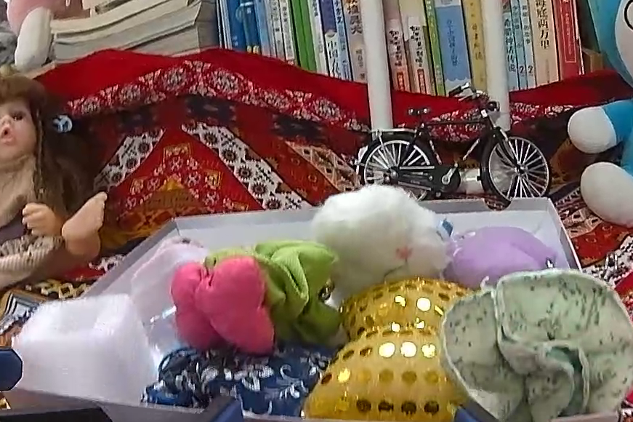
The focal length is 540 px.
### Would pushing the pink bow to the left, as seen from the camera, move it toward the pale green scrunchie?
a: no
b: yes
a

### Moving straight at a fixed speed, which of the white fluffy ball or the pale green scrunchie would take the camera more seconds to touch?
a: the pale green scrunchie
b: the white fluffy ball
b

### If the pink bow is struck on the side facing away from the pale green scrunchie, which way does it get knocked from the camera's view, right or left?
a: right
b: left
a

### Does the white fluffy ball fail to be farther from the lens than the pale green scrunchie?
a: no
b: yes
a

